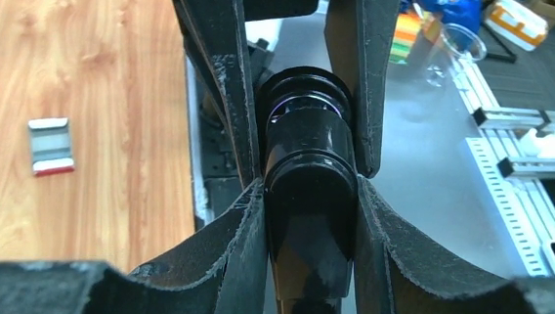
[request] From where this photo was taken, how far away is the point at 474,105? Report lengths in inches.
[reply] 30.5 inches
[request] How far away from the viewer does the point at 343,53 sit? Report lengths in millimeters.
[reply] 155 millimeters
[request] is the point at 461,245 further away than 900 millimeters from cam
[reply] No
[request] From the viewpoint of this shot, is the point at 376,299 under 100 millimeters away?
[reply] Yes
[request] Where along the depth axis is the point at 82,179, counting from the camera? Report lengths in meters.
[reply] 0.491 meters
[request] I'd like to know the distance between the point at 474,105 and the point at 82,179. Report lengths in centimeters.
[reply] 66.8 centimeters
